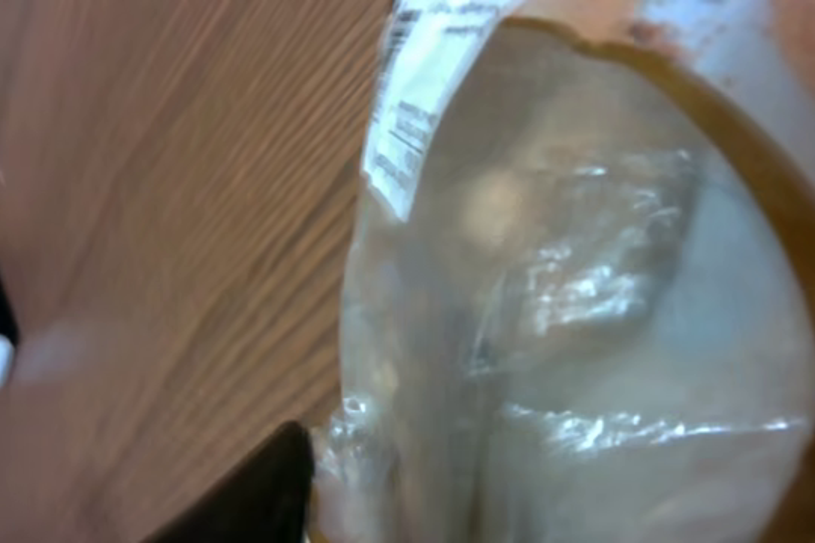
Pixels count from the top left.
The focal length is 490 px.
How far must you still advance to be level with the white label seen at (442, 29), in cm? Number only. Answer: 8.0
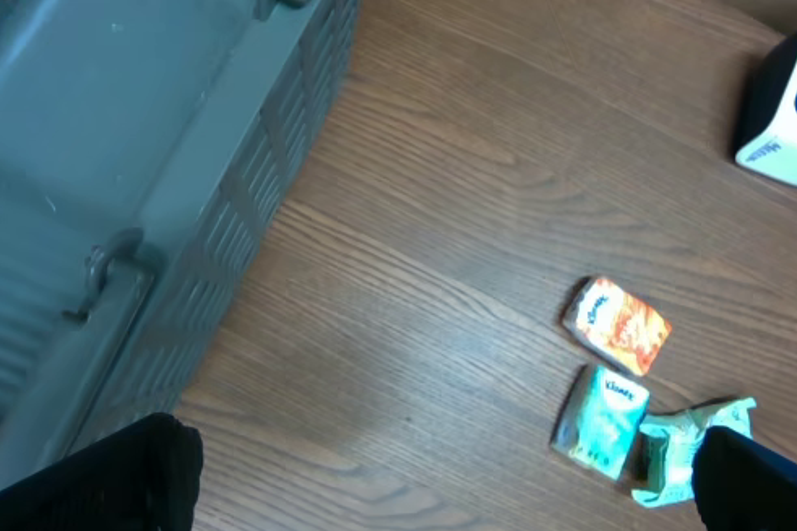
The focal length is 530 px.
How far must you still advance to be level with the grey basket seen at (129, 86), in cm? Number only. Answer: 33.9
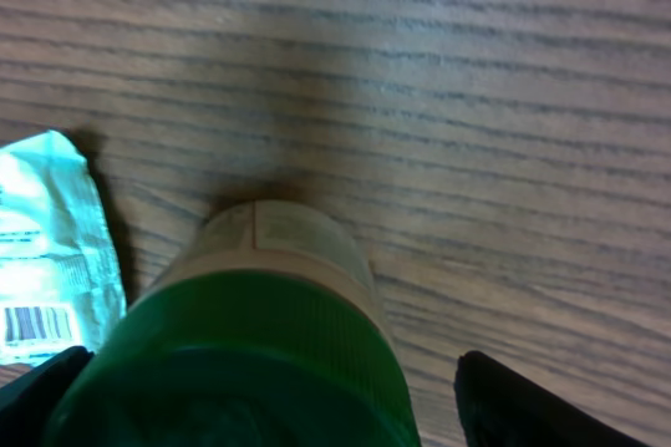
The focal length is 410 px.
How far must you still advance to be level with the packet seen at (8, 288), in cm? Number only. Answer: 3.4
